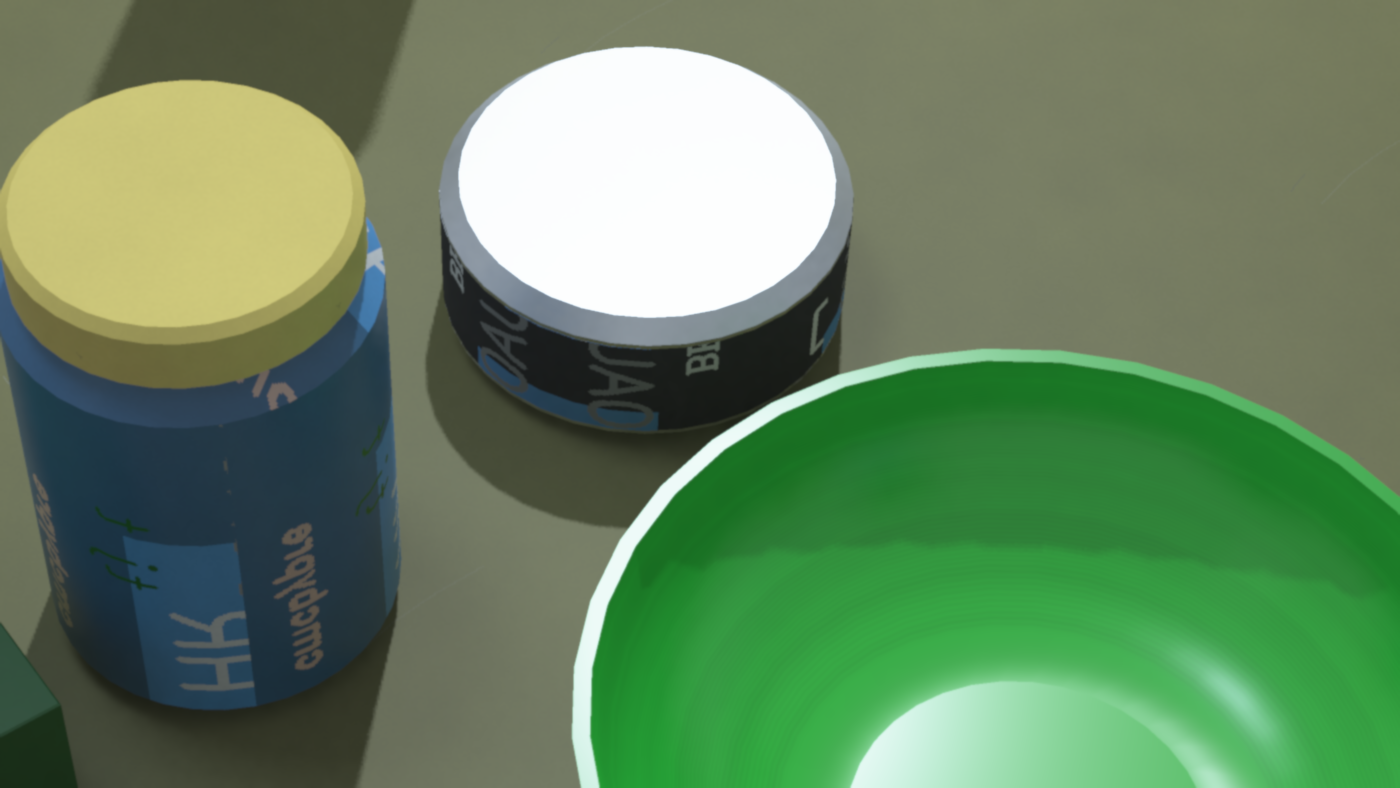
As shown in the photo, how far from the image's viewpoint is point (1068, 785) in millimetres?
577

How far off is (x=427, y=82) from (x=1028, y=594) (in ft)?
0.63

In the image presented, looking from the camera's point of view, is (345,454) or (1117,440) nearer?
(345,454)

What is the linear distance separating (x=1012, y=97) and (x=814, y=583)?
0.520 feet

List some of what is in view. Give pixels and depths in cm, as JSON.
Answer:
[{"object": "can", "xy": [644, 239], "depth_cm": 62.1}]

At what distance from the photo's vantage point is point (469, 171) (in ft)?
2.07

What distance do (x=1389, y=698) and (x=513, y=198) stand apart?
0.652 feet

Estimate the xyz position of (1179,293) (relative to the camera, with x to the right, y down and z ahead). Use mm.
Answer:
(103, -22, 665)

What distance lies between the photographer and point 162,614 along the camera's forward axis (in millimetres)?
556

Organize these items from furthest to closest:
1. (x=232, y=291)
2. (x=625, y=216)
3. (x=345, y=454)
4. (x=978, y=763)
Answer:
1. (x=625, y=216)
2. (x=978, y=763)
3. (x=345, y=454)
4. (x=232, y=291)

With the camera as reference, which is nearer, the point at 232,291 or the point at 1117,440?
the point at 232,291

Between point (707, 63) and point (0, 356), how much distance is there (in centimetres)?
16.0

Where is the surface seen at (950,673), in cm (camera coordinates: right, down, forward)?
(4.8, 5.4, 59.2)

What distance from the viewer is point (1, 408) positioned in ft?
2.07

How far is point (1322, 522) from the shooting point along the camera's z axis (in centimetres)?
58.6

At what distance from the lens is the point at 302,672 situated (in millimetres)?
577

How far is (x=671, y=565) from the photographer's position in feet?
1.88

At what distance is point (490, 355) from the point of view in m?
0.63
